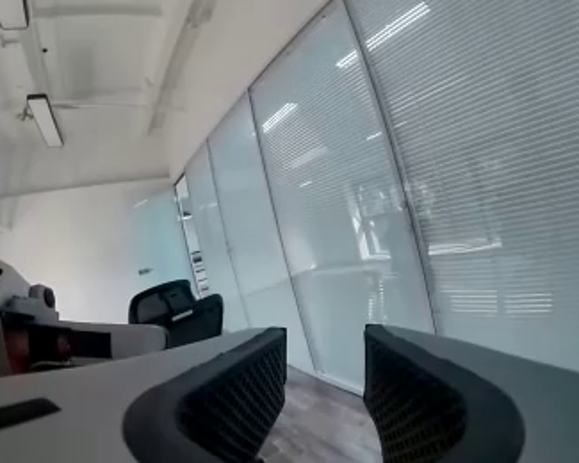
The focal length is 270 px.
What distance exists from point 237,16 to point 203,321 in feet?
7.832

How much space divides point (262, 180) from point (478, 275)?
1.632m

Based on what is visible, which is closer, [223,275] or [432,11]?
[432,11]

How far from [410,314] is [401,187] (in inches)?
25.15

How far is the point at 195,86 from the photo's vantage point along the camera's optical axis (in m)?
2.931

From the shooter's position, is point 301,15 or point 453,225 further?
point 301,15

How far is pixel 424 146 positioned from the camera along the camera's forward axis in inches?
40.07

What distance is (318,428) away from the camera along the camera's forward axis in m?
1.494

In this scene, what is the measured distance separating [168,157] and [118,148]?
0.894 m

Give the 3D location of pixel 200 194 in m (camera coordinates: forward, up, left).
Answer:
(3.409, 0.454, 1.154)

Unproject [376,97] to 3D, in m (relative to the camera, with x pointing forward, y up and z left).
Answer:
(1.125, 0.635, -0.407)

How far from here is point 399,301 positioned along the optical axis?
4.240 ft

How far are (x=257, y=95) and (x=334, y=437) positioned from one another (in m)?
2.371

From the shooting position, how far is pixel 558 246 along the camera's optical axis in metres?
0.677

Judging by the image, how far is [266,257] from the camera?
2309mm

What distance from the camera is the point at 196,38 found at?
2.632 metres

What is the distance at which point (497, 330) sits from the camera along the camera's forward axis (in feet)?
3.001

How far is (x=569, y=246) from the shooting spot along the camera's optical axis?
2.119 feet

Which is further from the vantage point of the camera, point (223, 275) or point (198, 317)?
point (223, 275)

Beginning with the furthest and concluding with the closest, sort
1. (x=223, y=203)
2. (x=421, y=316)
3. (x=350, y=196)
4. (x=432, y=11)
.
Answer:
(x=223, y=203) > (x=350, y=196) > (x=421, y=316) > (x=432, y=11)

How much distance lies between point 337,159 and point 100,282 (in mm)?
4252

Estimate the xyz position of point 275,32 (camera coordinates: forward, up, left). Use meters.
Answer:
(1.588, 1.379, 0.133)

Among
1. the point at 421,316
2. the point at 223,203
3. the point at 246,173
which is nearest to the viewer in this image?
the point at 421,316
